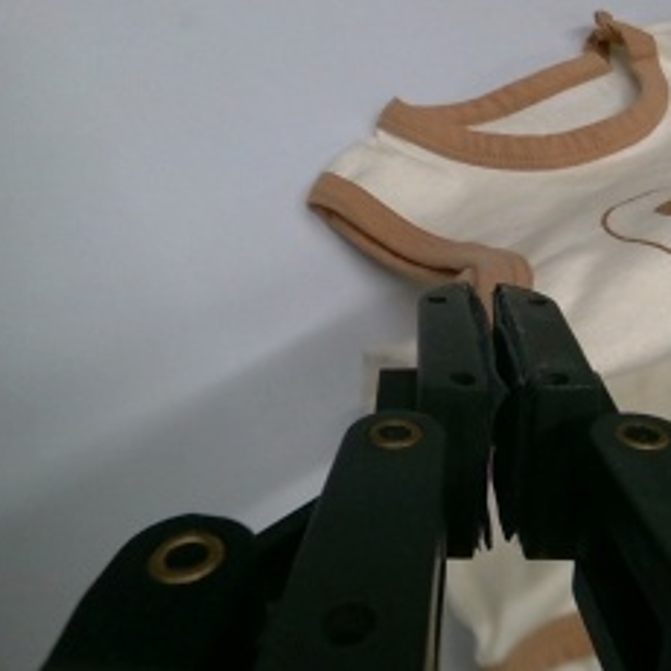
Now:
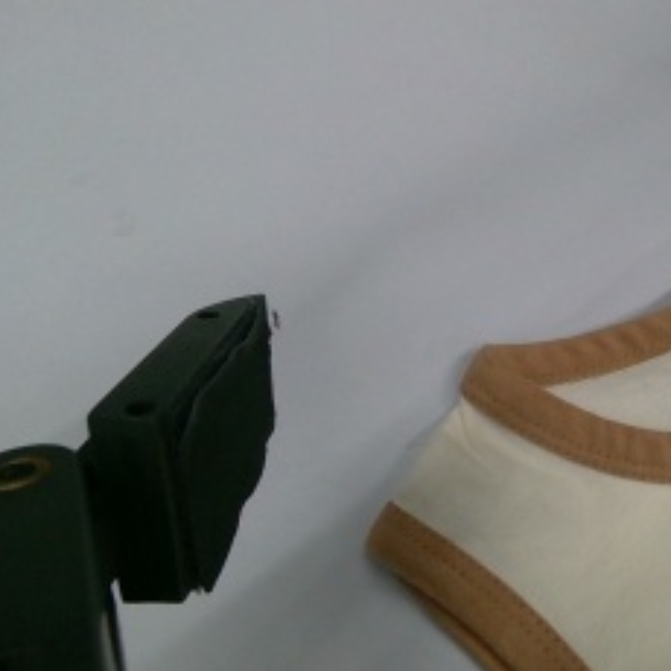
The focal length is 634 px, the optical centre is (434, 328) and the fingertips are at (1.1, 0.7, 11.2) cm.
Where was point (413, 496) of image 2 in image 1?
[341, 171]
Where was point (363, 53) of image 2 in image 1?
out of view
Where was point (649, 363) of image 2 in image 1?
[511, 119]
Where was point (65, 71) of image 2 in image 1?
out of view
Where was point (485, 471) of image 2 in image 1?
[389, 160]
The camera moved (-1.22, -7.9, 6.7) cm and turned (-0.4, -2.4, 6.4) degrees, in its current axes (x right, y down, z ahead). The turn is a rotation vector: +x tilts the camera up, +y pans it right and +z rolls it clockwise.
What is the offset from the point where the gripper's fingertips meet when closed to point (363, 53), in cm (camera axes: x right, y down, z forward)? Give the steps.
In image 1: out of view, so can't triangulate
Depth ~ 20.6 cm
Right of the camera = (x - centre x) * depth / focal length = (363 - 434) * 20.6 / 634 = -2.3 cm
Down from the camera = (y - centre y) * depth / focal length = (53 - 328) * 20.6 / 634 = -8.9 cm
From the fingertips = (right, down, depth) - fingertips = (-2.3, -8.9, 20.6) - (1.1, 0.7, 11.2) = (-3.4, -9.6, 9.4) cm
Would the fingertips close on that exact spot? no
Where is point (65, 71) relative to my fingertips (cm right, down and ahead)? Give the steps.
In image 1: out of view, so can't triangulate
Depth ~ 18.8 cm
Right of the camera ~ -11.1 cm
Down from the camera ~ -7.7 cm
From the fingertips = (right, down, depth) - fingertips = (-11.1, -7.7, 18.8) - (1.1, 0.7, 11.2) = (-12.2, -8.4, 7.6) cm
Would the fingertips close on that exact spot? no
